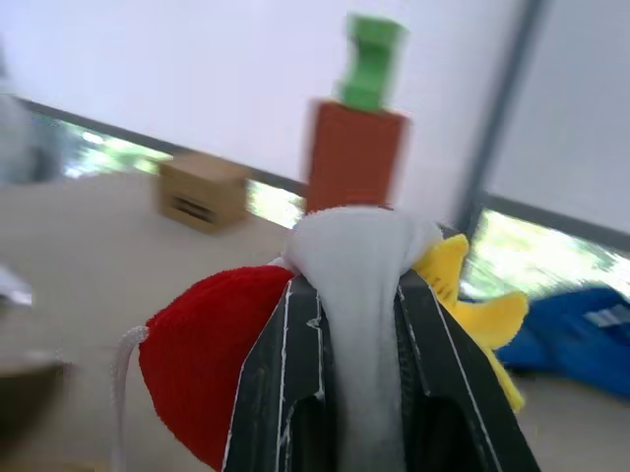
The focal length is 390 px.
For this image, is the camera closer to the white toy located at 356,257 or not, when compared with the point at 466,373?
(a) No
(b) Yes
a
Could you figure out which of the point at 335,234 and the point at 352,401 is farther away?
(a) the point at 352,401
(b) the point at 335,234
b
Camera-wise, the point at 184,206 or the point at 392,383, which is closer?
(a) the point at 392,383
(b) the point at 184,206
a
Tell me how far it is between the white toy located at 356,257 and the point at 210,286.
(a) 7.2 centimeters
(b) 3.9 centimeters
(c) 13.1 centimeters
b
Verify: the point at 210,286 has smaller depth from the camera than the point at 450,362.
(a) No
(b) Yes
a
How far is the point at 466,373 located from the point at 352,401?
1.9 centimeters.
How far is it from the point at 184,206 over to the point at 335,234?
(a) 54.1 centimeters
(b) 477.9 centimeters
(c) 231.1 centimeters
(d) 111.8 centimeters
a
